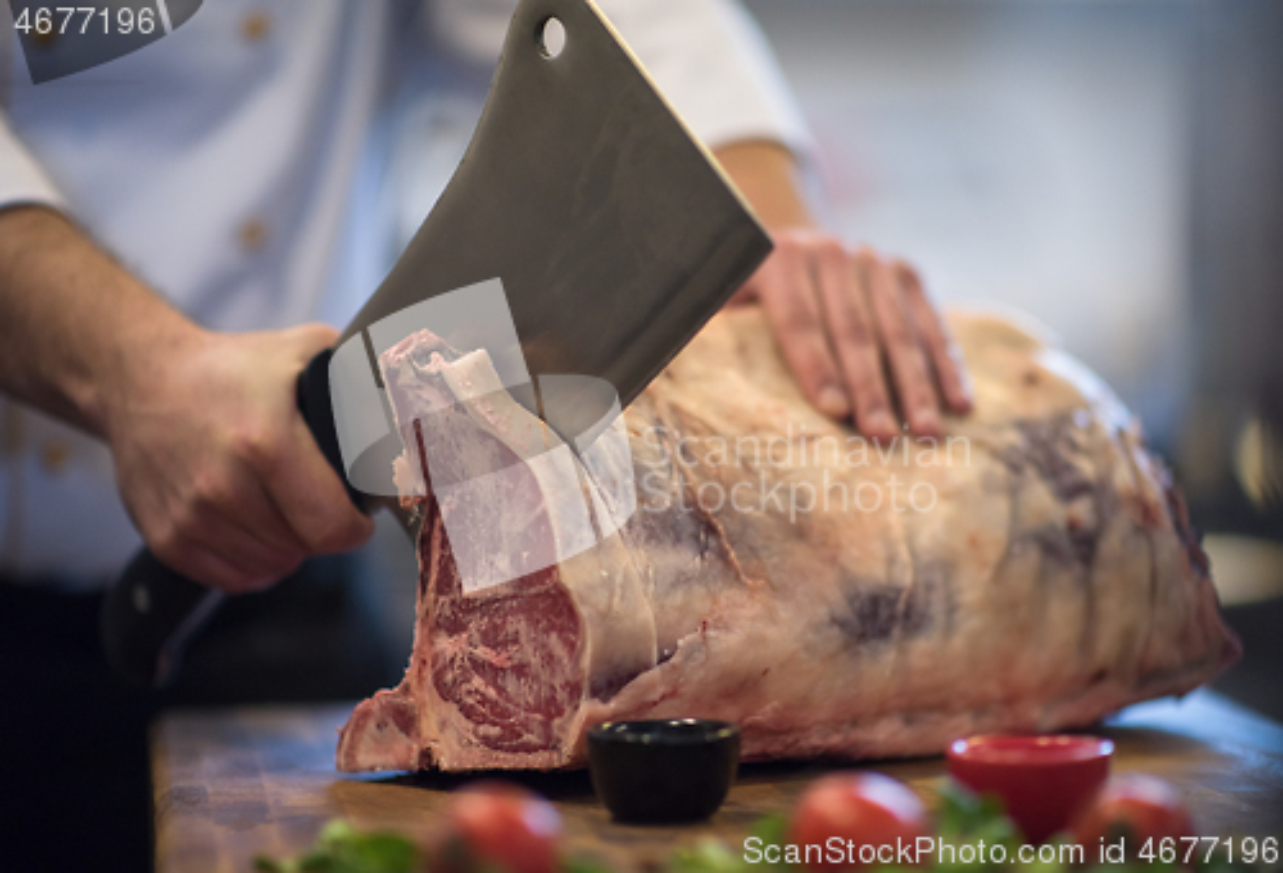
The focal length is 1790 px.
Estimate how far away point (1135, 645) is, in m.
1.10
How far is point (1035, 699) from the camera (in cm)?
107.7
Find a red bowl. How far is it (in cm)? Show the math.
Pixel: (1035, 776)
Opposite edges: (950, 766), (1102, 784)
Size in pixels = sqrt((1102 - 950)^2 + (784 - 766)^2) = 153 px
True size: about 7.0 cm
Distance from the camera = focal length * true size / size in pixels = 1790 * 7.0 / 153 = 81.9 cm
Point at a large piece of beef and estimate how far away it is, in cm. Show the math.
Pixel: (794, 563)
Opposite edges: (424, 586), (1194, 548)
Size in pixels = sqrt((1194 - 424)^2 + (586 - 548)^2) = 771 px
True size: about 44.2 cm
Distance from the camera = focal length * true size / size in pixels = 1790 * 44.2 / 771 = 102.6 cm
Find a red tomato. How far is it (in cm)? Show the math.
Pixel: (1135, 815)
Opposite edges: (1073, 825), (1184, 807)
Size in pixels = sqrt((1184 - 1073)^2 + (825 - 807)^2) = 112 px
True size: about 4.7 cm
Distance from the camera = focal length * true size / size in pixels = 1790 * 4.7 / 112 = 75.1 cm
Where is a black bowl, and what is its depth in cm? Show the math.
Pixel: (663, 769)
Opposite edges: (588, 771), (737, 766)
Size in pixels = sqrt((737 - 588)^2 + (771 - 766)^2) = 149 px
True size: about 7.2 cm
Distance from the camera = focal length * true size / size in pixels = 1790 * 7.2 / 149 = 86.5 cm
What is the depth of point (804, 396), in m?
1.11
